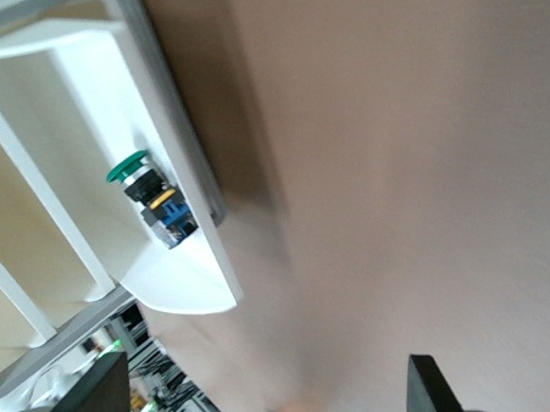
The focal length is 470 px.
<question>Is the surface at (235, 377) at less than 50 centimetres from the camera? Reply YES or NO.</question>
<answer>NO</answer>
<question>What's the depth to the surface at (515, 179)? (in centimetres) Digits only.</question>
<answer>24.7</answer>
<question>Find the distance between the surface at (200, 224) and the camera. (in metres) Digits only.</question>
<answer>0.410</answer>
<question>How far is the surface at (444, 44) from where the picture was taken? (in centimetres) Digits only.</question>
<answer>23.3</answer>
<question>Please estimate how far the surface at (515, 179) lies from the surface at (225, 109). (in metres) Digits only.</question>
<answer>0.259</answer>
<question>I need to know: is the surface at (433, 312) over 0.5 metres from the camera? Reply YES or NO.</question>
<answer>NO</answer>
